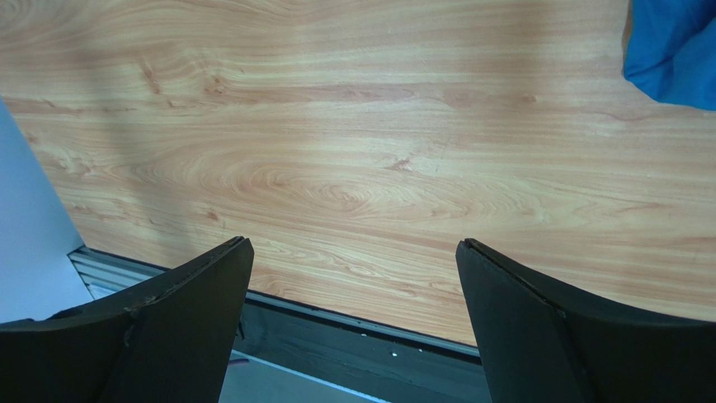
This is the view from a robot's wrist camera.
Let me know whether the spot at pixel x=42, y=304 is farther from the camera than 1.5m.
no
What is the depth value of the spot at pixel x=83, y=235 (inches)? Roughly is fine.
25in from the camera.
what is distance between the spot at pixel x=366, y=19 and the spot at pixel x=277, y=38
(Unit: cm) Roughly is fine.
My estimate is 8cm.
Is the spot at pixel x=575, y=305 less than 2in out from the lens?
no
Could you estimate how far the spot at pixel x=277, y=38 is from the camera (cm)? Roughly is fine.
That's 30cm.
